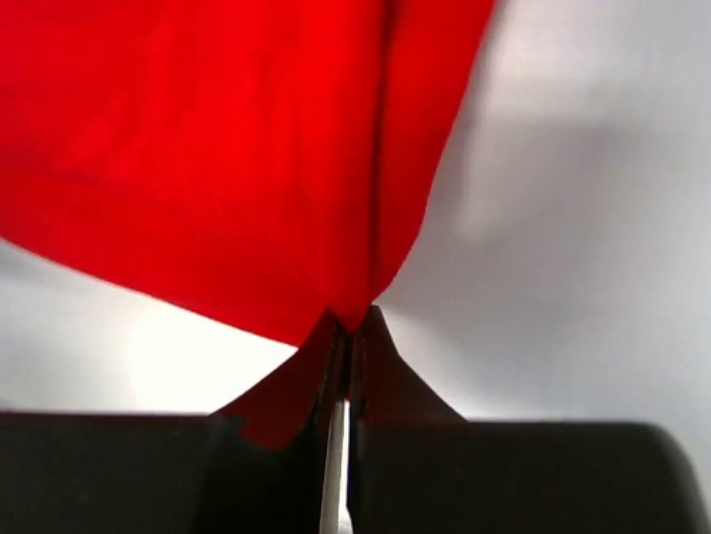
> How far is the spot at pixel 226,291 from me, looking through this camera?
approximately 19.2cm
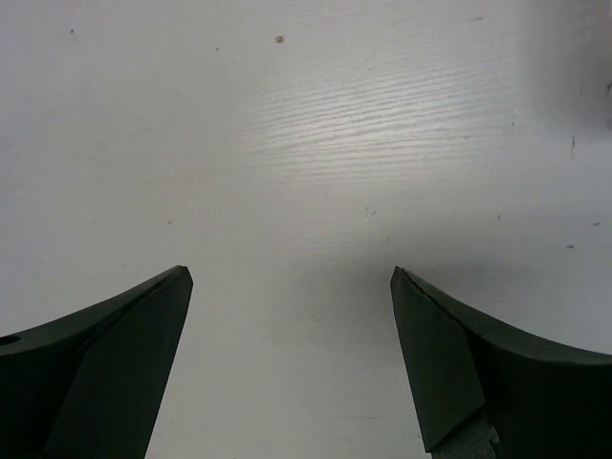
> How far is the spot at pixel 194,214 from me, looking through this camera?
approximately 34.1cm
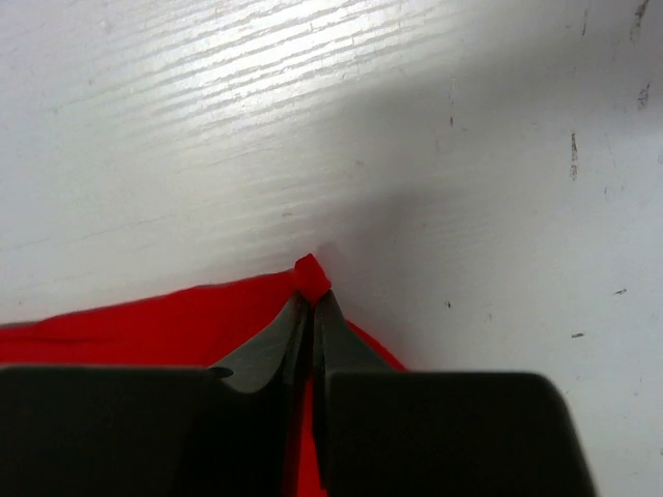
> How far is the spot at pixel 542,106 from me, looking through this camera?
approximately 12.6cm
